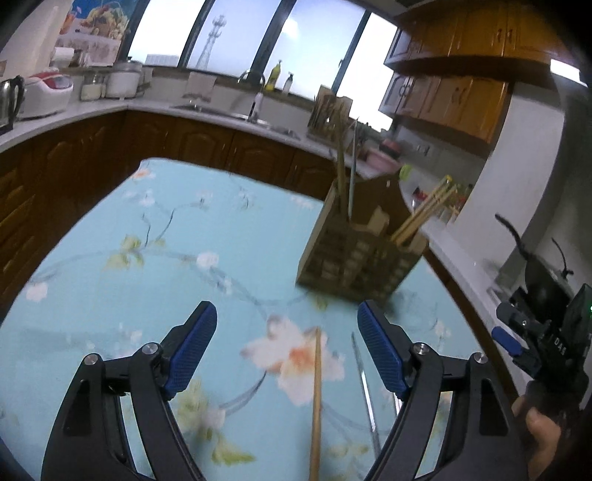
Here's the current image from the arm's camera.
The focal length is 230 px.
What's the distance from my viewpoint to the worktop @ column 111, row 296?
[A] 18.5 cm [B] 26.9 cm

[A]

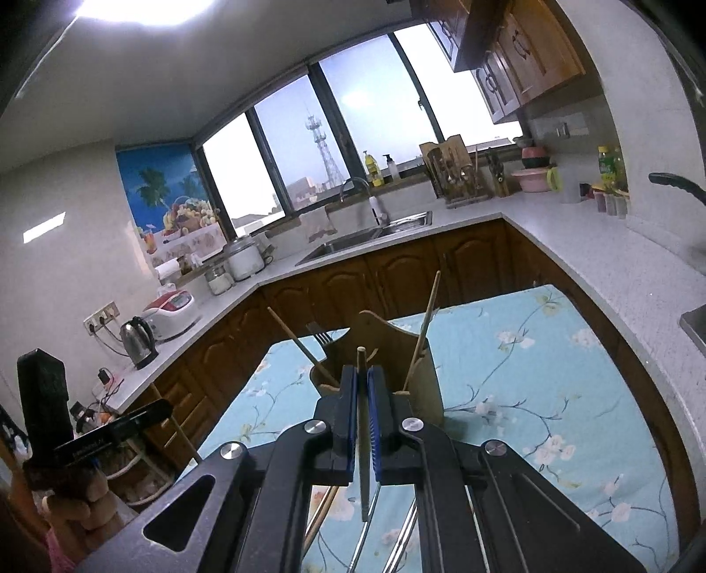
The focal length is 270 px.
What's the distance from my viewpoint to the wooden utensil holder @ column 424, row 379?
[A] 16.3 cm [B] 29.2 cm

[B]

